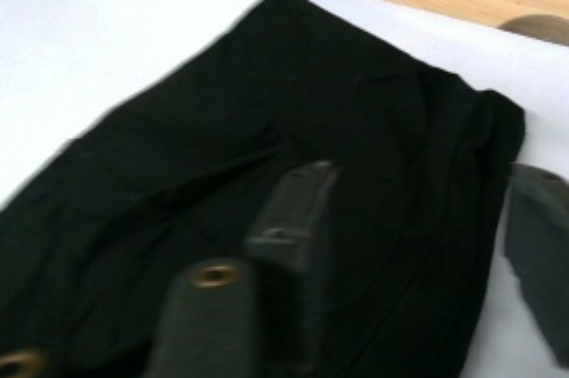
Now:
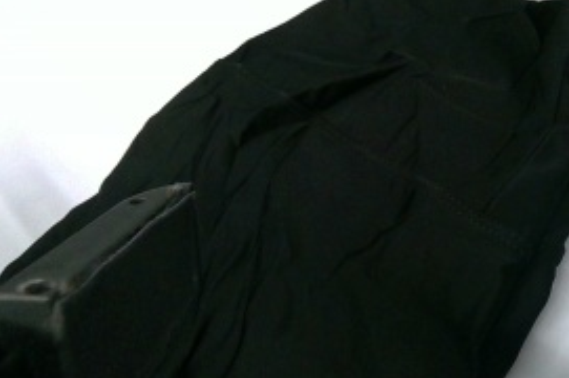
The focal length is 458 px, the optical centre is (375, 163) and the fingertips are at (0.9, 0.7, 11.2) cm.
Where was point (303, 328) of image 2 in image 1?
out of view
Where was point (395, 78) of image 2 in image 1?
[271, 166]
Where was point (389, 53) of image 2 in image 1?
[267, 129]
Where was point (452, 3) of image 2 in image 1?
[342, 58]
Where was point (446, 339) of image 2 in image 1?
out of view
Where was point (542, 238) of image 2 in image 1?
out of view
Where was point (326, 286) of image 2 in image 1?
out of view
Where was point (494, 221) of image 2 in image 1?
out of view
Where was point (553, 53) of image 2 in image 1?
[439, 145]
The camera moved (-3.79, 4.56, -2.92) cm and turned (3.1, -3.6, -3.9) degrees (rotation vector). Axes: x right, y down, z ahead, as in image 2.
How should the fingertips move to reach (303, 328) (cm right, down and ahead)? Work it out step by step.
Same point in image 1: out of view, so can't triangulate
Depth: about 15.3 cm
Right of the camera = (x - centre x) * depth / focal length = (303 - 375) * 15.3 / 458 = -2.4 cm
Down from the camera = (y - centre y) * depth / focal length = (328 - 163) * 15.3 / 458 = 5.5 cm
From the fingertips = (right, down, depth) - fingertips = (-2.4, 5.5, 15.3) - (0.9, 0.7, 11.2) = (-3.3, 4.8, 4.1) cm
If I closed now, would that point be between the fingertips? no
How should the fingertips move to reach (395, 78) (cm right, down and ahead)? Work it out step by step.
Same point in image 1: (271, 166)
Lens distortion: small
Corrected for the turn = (271, 166) rotated by (-3.1, 3.6, 3.9) degrees = (300, 185)
Shift in y = 185 - 78 = 107 px
Pixels from centre = 185 - 163 = 22 px
Depth = (focal length * move down - pixels from centre * move ahead) / shift = (458 * 4.56 - 22 * (-2.92)) / 107 = (2088.48 - (-64.24)) / 107 = 2152.72 / 107 = 20.1 cm
Right of the camera = (x - centre x) * depth / focal length = (395 - 375) * 20.1 / 458 = 0.9 cm
Down from the camera = (y - centre y) * depth / focal length = (78 - 163) * 20.1 / 458 = -3.7 cm
From the fingertips = (right, down, depth) - fingertips = (0.9, -3.7, 20.1) - (0.9, 0.7, 11.2) = (0.0, -4.4, 8.9) cm
If I closed now, would that point be between the fingertips? no
